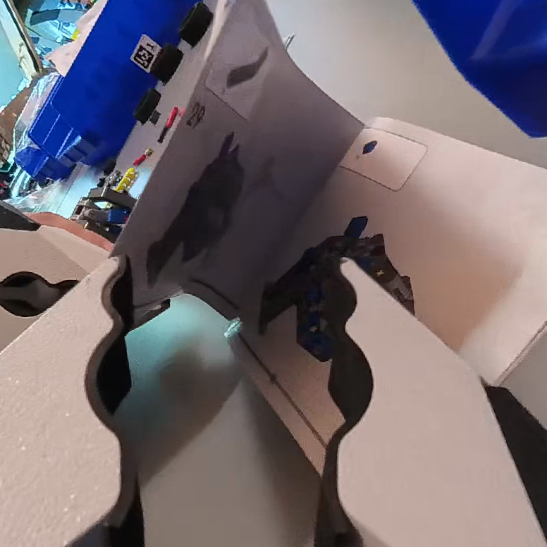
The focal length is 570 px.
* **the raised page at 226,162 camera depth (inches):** 6.7
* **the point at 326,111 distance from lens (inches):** 8.5
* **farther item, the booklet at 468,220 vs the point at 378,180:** point at 378,180
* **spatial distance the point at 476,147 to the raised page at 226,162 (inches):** 3.2
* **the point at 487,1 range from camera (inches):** 4.8
